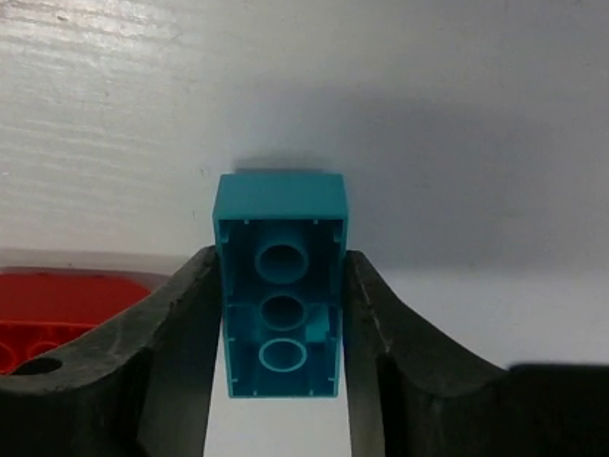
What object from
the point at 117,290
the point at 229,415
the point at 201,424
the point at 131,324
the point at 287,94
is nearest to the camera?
the point at 131,324

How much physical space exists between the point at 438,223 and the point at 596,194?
1.74 inches

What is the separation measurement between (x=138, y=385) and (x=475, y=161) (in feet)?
0.36

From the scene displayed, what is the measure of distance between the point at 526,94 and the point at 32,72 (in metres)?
0.12

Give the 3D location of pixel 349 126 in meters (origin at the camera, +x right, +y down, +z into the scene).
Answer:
(0.011, -0.026, 0.145)

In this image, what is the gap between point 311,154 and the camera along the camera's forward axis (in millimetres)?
150

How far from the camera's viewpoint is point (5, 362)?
161 millimetres

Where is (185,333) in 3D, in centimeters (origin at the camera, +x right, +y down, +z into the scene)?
(-2.1, 1.8, 10.1)

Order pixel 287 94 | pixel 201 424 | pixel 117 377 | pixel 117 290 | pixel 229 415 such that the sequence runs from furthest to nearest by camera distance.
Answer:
1. pixel 229 415
2. pixel 117 290
3. pixel 287 94
4. pixel 201 424
5. pixel 117 377

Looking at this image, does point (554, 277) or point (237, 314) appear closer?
point (237, 314)

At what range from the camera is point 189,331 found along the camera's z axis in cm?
10.6

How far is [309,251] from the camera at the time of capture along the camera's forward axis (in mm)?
144

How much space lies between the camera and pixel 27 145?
0.15 m

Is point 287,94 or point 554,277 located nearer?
point 287,94

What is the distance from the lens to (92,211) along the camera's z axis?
0.16m

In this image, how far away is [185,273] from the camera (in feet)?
0.40

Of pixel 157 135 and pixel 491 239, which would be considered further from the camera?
pixel 491 239

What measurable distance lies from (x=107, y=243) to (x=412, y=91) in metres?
0.09

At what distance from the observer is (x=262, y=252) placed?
137 millimetres

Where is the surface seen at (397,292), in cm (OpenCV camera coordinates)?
(2.8, 1.9, 17.7)

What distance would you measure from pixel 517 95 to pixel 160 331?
0.10 m

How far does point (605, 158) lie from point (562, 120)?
18mm

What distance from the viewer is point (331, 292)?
5.88 inches
